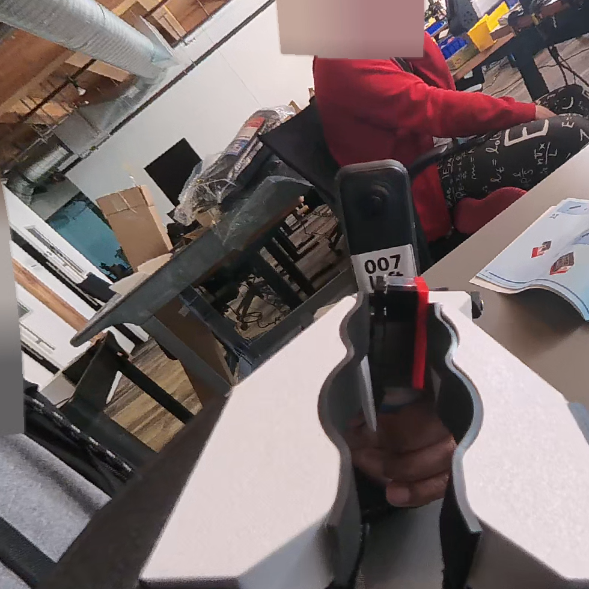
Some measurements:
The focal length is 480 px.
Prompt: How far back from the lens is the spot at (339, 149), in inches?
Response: 58.6 in

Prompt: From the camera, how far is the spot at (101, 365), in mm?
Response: 2054 mm

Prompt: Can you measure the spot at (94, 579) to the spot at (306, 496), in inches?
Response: 1.1 in

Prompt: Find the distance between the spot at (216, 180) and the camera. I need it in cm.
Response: 171.3 cm

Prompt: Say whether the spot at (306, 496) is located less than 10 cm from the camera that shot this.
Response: yes

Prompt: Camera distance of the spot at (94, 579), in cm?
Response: 6.7 cm

